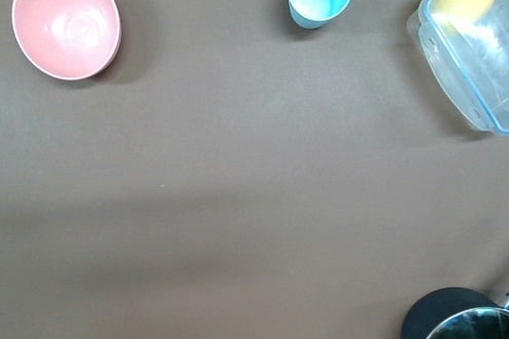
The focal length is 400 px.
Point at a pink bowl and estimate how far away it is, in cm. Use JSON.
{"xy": [66, 20], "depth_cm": 52.5}
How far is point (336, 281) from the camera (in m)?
0.617
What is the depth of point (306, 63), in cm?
54.5
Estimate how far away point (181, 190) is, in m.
0.589
